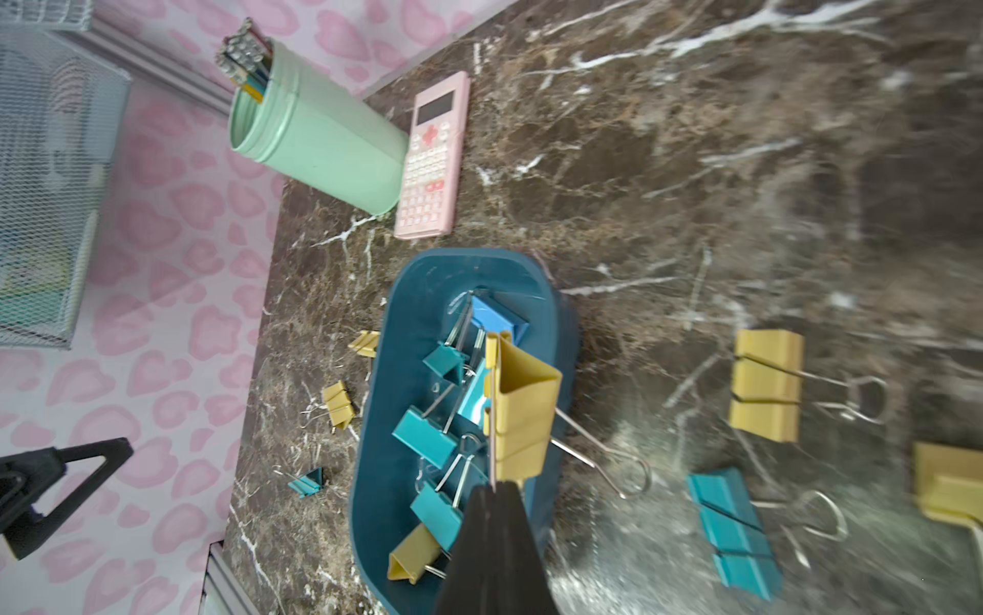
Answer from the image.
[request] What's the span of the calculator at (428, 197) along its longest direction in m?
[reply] about 0.165 metres
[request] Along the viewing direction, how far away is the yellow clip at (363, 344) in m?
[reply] about 0.394 metres
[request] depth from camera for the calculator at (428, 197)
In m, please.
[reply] about 0.363 metres
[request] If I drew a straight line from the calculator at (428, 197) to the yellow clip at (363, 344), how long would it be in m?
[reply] about 0.170 metres
